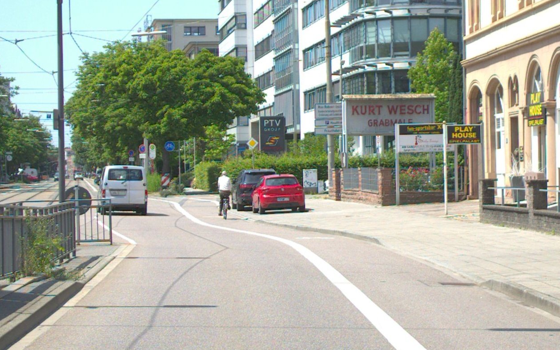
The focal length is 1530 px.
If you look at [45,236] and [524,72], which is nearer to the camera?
[45,236]

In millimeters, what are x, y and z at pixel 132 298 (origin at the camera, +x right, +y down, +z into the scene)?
(-1727, 1434, 17913)

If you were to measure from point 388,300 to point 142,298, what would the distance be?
9.44 ft

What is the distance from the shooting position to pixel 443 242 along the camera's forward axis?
30.5 meters

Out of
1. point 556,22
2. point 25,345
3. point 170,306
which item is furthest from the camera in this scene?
point 556,22

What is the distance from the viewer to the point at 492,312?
16.3m

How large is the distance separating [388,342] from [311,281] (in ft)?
23.7

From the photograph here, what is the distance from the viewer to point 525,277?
20482 millimetres

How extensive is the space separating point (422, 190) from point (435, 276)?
33184 millimetres

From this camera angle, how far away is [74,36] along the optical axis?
2609 cm

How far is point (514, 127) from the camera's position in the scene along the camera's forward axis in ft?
166

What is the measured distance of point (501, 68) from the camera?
167 ft

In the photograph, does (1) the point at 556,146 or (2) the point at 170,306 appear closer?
(2) the point at 170,306

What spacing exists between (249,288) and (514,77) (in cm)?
3097

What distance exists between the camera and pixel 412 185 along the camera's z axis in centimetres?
5467

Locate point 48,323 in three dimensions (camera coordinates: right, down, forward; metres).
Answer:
(-2.24, 1.43, 14.81)

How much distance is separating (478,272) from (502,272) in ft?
1.77

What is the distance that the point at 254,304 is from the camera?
56.3 ft

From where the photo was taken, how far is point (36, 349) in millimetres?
12688

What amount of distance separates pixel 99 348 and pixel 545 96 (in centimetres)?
3372

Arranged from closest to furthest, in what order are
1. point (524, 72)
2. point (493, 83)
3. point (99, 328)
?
point (99, 328) → point (524, 72) → point (493, 83)

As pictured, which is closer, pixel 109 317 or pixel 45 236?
pixel 109 317

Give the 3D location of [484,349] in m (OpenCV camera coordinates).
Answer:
(1.73, 1.46, 12.96)
